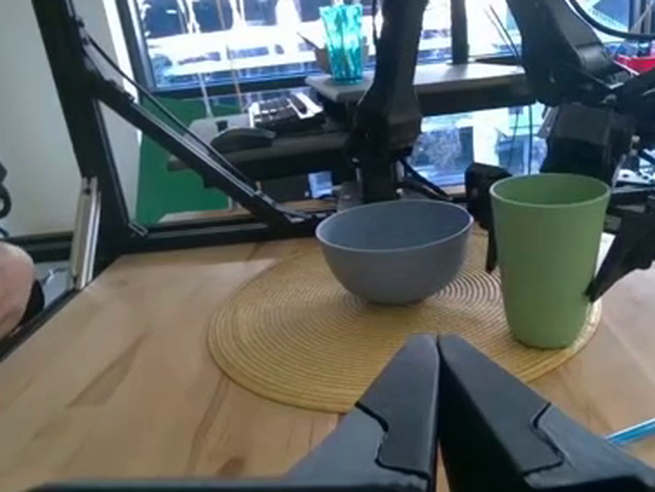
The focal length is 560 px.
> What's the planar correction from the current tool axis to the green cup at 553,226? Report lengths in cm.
10 to the right; 6 down
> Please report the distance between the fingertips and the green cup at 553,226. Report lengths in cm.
30
